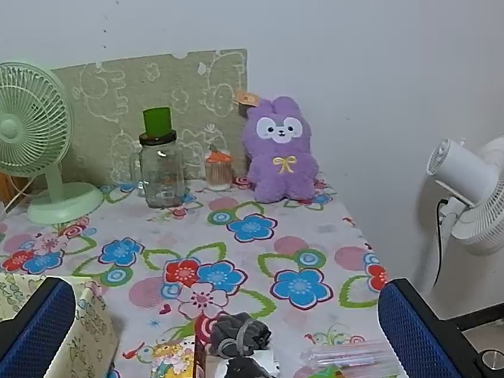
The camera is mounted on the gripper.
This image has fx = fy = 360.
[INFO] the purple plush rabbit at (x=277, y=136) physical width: 12 centimeters
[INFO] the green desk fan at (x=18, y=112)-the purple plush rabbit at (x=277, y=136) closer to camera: the green desk fan
